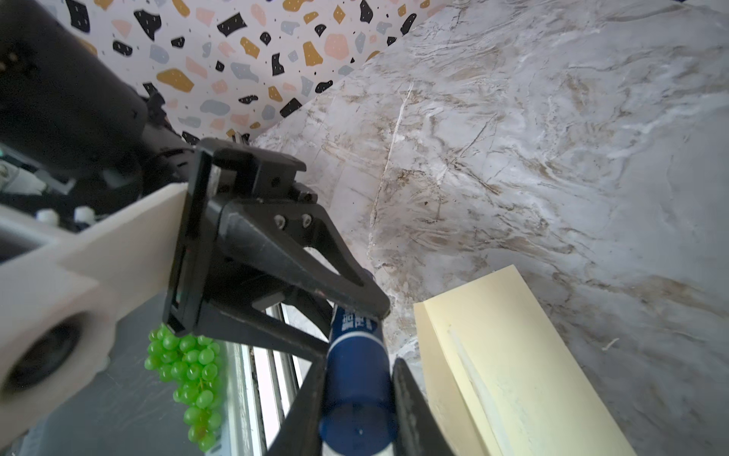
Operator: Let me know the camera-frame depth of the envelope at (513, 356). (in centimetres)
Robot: 25.6 cm.
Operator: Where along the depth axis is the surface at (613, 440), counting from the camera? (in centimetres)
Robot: Estimated at 20.9 cm.
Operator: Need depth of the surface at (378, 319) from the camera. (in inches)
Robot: The camera is 4.4 in from the surface at (378, 319).
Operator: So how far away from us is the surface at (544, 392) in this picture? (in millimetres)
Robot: Looks like 236 mm.
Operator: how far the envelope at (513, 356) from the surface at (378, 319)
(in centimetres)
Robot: Roughly 22.1 cm in a straight line.
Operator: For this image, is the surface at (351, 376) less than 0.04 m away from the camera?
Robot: No
